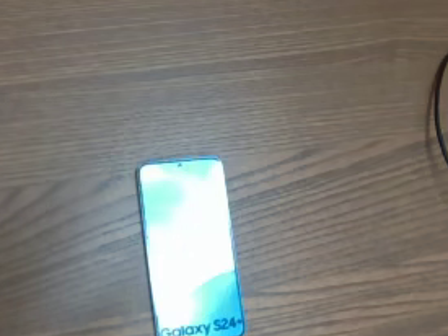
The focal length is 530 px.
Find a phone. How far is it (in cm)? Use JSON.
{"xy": [186, 211], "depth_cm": 45.9}
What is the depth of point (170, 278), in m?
0.45
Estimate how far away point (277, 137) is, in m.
0.50
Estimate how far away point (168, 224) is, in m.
0.45
